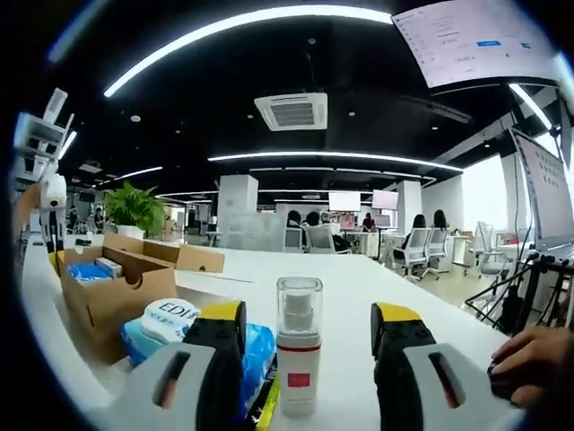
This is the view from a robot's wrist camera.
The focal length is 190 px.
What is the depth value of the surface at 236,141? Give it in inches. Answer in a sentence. In camera coordinates, the surface at 236,141 has a depth of 133.6 in.
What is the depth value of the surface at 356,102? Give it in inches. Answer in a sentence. In camera coordinates, the surface at 356,102 has a depth of 92.1 in.
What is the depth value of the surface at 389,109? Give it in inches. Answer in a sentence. In camera coordinates, the surface at 389,109 has a depth of 93.7 in.
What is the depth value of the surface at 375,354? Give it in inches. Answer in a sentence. In camera coordinates, the surface at 375,354 has a depth of 3.0 in.
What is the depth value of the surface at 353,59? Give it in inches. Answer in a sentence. In camera coordinates, the surface at 353,59 has a depth of 61.1 in.
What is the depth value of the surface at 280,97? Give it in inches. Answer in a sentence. In camera coordinates, the surface at 280,97 has a depth of 79.7 in.
